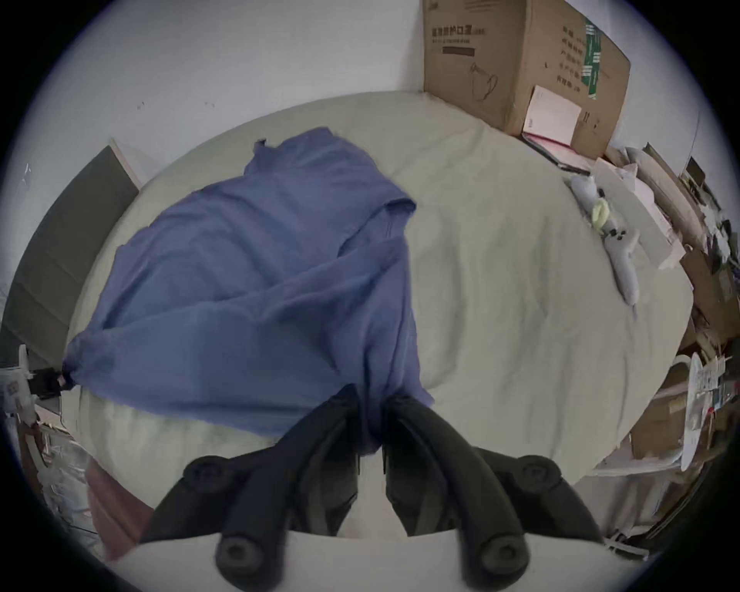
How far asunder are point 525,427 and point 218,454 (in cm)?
24.2

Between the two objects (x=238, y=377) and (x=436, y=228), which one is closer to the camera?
(x=238, y=377)

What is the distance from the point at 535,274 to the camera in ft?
0.58

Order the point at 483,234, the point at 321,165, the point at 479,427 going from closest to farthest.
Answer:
the point at 479,427
the point at 483,234
the point at 321,165

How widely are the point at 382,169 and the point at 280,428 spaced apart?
314mm

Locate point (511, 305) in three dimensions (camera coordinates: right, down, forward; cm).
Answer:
(12.2, 0.7, 16.3)

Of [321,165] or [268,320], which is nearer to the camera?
[268,320]

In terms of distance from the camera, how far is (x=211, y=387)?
143 mm

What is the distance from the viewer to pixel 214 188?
0.936 feet

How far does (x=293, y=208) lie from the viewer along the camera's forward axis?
228 millimetres

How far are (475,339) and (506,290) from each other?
58mm

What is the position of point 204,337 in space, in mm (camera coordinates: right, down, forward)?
(-152, 38, 162)

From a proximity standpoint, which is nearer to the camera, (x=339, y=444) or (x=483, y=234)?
(x=339, y=444)

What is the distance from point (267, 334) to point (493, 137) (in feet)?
1.80

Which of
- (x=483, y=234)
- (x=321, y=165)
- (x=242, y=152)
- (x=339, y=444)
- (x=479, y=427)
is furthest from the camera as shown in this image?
(x=242, y=152)

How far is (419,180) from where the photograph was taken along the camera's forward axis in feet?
0.83

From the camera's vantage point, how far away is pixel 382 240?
199 millimetres

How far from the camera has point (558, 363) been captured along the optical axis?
0.438 feet

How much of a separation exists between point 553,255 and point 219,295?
359 mm

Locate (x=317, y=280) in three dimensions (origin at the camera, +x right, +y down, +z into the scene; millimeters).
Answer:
(-44, -14, 179)

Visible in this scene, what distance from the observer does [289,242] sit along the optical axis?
20.5cm

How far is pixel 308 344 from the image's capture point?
0.16 metres

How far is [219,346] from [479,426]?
21.5 centimetres
